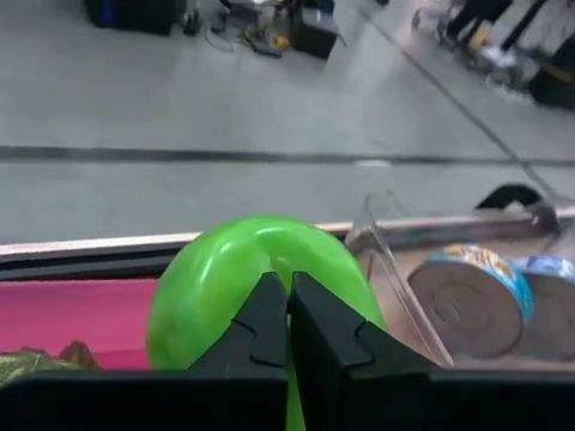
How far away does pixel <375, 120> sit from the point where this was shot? 8.6 ft
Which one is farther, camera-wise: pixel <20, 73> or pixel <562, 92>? pixel <562, 92>
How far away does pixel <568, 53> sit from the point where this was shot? 12.8 ft
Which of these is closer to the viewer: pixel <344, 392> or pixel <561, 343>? pixel <344, 392>
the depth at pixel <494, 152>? 9.6 ft
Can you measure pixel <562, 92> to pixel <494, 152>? 5.9 ft
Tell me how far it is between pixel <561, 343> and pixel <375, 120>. 8.0 ft
